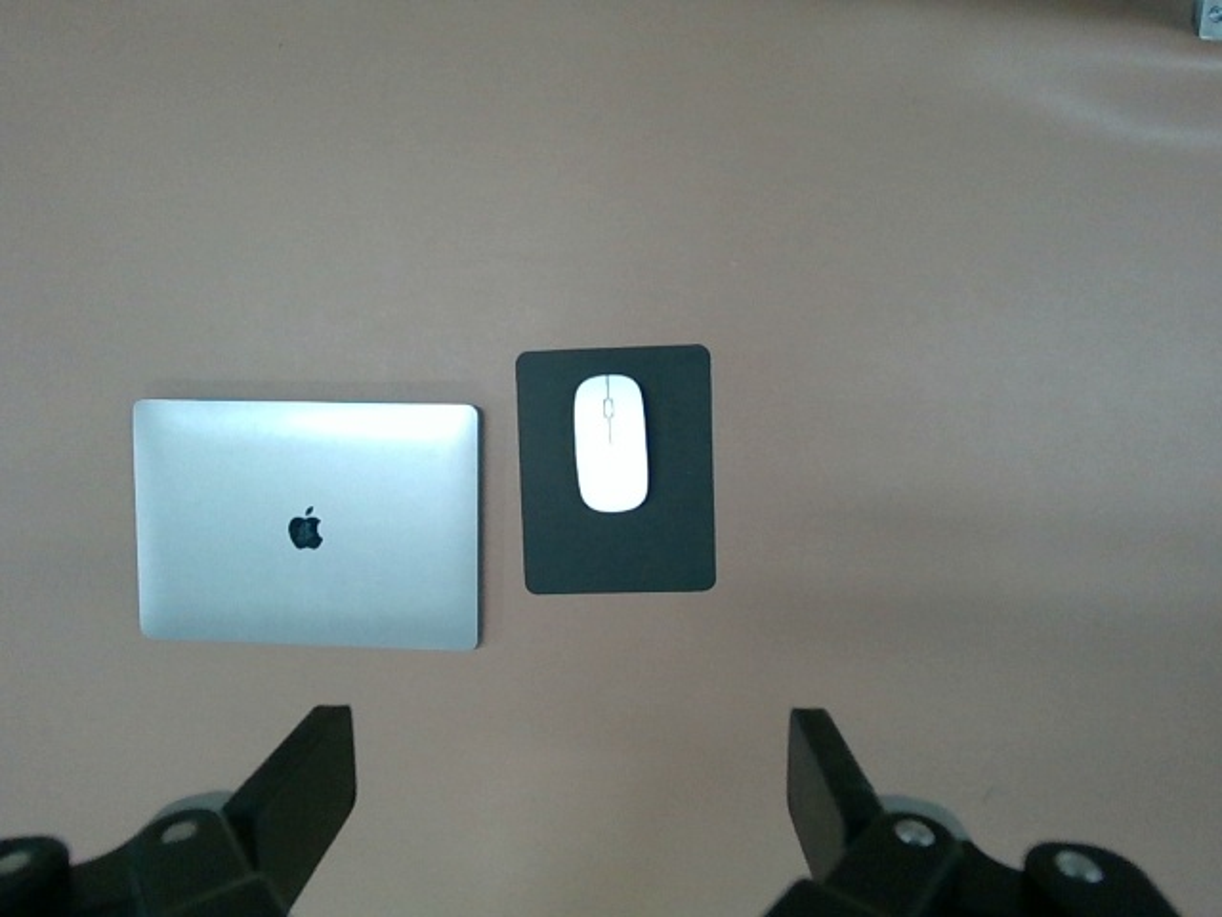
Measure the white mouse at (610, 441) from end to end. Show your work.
Physical size ≈ 11.3 cm
Edge pixels: (606, 375), (615, 510)
Size in the image = √((615 - 606)² + (510 - 375)²) = 135 px
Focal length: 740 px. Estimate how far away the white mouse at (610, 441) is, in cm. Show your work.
Distance = focal length · physical size / size in the image = 740 · 11.3 / 135 = 61.9 cm
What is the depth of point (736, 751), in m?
0.64
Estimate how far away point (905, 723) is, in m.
0.63
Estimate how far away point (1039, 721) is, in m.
0.63
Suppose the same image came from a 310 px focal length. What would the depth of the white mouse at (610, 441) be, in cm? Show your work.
Distance = focal length · physical size / size in the image = 310 · 11.3 / 135 = 25.9 cm
